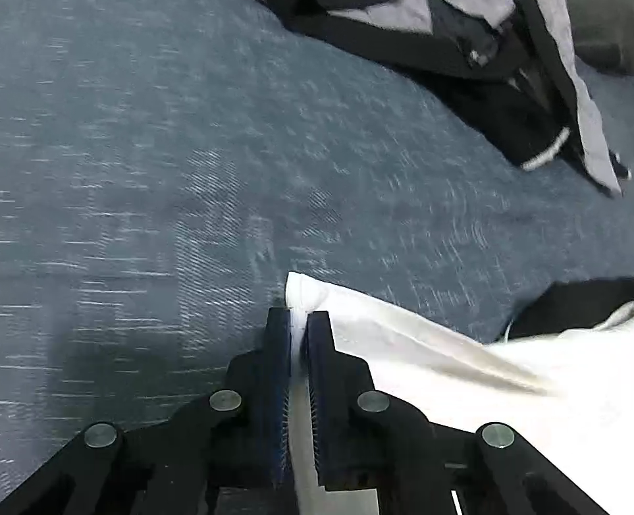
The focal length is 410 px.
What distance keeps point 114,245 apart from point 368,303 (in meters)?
0.10

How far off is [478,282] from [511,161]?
0.16 m

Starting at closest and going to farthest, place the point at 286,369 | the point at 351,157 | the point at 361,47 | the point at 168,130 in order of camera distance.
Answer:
the point at 286,369 → the point at 168,130 → the point at 351,157 → the point at 361,47

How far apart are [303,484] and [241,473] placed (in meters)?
0.06

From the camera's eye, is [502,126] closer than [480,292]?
No

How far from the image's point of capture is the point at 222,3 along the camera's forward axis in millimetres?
269

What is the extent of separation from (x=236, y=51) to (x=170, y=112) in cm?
8.3

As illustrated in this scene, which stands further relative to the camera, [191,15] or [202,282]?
[191,15]

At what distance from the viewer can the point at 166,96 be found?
0.19 m

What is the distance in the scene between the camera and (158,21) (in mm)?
227

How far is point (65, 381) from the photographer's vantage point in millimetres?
113

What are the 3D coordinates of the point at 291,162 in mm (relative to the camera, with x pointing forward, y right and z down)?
(205, -13, -49)

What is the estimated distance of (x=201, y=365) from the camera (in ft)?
0.45

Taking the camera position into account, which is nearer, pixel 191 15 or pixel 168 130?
pixel 168 130

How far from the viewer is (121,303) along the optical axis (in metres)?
0.14

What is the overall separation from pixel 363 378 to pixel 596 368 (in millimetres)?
189

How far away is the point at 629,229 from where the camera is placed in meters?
0.35

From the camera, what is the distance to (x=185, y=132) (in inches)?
7.35

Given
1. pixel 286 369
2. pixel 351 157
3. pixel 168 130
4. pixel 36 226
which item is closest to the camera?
pixel 286 369

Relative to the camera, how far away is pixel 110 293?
13.5 centimetres

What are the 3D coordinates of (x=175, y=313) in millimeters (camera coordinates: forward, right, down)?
(143, -51, 21)

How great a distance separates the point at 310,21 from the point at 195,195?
0.684 feet

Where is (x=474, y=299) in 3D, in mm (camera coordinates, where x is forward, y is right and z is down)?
(201, 82, 23)
